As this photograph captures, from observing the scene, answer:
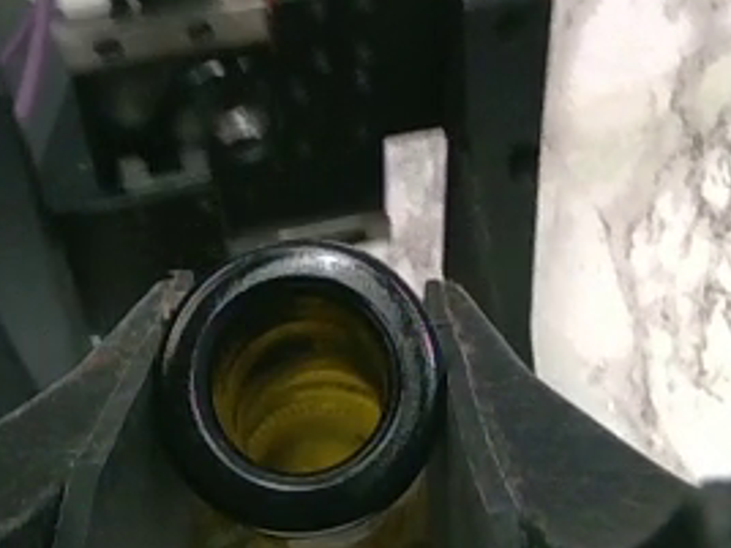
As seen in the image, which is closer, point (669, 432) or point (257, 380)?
point (257, 380)

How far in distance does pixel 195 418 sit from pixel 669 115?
0.438 metres

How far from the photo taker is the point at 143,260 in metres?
0.264

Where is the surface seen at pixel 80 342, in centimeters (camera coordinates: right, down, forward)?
(-6.2, 1.4, 23.4)

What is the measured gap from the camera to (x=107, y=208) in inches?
9.86

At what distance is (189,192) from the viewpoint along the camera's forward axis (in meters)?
0.252

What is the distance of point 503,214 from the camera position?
0.242 metres

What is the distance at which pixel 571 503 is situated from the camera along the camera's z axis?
0.250 ft

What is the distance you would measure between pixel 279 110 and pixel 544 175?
0.285m

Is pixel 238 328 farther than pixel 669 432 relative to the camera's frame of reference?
No

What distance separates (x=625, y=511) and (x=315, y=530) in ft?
0.142

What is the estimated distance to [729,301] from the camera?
471 millimetres

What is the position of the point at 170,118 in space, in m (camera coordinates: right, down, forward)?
(-0.045, -0.036, 0.245)

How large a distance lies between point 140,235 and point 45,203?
0.115ft

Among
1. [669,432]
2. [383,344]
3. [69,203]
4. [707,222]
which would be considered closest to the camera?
[383,344]

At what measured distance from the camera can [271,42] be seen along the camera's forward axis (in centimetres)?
23.2

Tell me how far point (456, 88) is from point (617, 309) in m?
0.266

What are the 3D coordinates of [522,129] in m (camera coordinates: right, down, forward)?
(0.035, -0.033, 0.239)

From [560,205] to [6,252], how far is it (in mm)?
327

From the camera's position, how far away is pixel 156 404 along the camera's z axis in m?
0.113

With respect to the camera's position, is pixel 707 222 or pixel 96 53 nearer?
pixel 96 53

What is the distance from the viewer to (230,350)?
118 mm

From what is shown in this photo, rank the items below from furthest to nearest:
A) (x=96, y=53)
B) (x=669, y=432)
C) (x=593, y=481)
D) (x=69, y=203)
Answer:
(x=669, y=432), (x=69, y=203), (x=96, y=53), (x=593, y=481)
